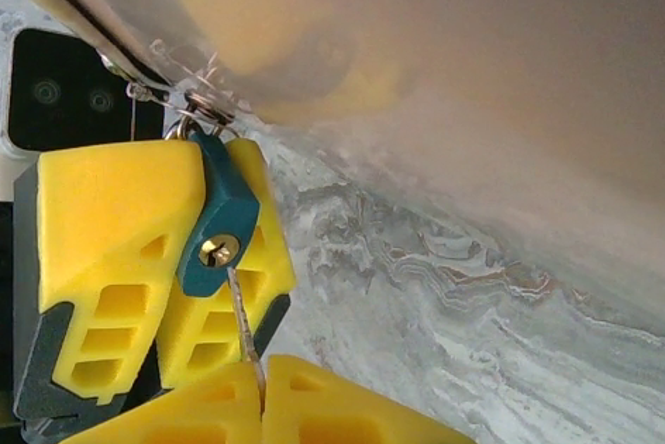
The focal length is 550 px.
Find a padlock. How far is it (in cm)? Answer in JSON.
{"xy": [221, 212], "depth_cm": 10.1}
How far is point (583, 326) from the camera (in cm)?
18.5
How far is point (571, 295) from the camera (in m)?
0.191
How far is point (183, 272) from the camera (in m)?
0.107
